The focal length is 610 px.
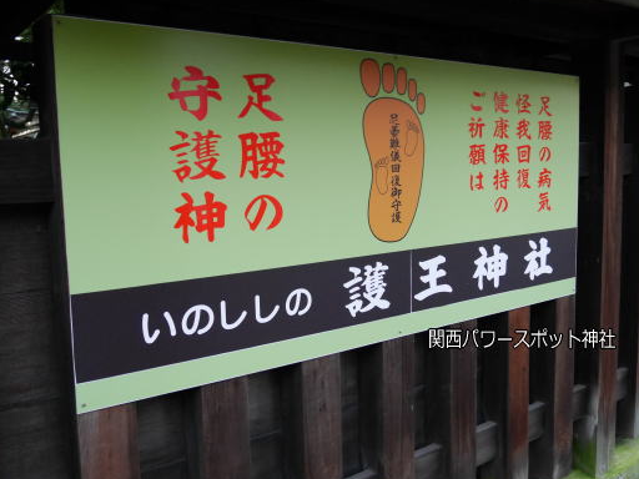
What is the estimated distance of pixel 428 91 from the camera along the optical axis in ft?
8.89

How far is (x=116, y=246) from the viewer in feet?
6.21

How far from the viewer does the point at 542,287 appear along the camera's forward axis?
11.1 ft

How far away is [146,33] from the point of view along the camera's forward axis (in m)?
1.92

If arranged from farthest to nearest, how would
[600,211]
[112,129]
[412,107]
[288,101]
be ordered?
[600,211] > [412,107] > [288,101] > [112,129]

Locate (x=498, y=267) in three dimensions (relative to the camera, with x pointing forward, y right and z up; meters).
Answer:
(3.09, 0.90, -0.14)

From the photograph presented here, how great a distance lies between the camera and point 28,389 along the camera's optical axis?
1912mm

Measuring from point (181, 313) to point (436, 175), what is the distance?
1.33 meters

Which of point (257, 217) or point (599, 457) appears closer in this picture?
point (257, 217)

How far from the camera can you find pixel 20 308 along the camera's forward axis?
1.89 meters

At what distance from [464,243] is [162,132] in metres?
1.57

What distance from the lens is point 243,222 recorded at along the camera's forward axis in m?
2.15

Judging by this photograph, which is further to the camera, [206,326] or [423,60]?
[423,60]

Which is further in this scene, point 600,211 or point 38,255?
point 600,211

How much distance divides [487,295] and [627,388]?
75.8 inches

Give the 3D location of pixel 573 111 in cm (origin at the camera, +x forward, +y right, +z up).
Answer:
(343, 142, 72)

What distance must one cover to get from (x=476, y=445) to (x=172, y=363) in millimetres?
1848

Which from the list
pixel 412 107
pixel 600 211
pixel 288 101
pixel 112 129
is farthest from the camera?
pixel 600 211

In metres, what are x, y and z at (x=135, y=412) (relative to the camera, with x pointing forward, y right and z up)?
(1.99, -0.60, -0.56)

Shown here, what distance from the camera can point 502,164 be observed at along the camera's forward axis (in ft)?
9.96

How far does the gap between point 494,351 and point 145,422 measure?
76.8 inches

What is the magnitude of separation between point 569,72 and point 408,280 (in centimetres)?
182

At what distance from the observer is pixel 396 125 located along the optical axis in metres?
2.59
